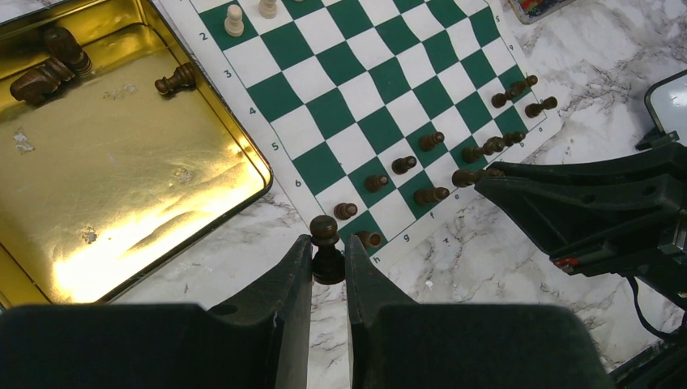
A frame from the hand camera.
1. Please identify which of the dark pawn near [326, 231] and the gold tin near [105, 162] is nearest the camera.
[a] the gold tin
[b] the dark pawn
b
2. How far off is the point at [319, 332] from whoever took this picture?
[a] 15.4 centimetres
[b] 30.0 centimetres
b
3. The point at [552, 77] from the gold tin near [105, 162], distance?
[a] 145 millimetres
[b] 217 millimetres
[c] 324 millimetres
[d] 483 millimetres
d
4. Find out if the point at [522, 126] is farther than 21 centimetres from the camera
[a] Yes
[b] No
a
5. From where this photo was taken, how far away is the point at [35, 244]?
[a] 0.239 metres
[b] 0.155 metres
a
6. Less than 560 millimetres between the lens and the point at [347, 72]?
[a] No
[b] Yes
b
